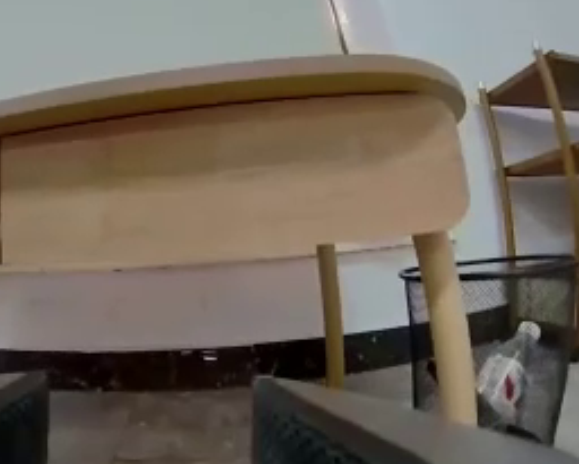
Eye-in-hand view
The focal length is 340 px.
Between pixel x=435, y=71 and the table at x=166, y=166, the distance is 233 mm.
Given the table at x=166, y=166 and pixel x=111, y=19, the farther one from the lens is pixel x=111, y=19.
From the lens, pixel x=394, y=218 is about 287 mm away.
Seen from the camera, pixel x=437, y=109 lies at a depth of 300 mm.
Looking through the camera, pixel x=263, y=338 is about 788 mm away.
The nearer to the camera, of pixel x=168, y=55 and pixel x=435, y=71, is pixel x=435, y=71.
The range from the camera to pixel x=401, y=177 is 289 mm.
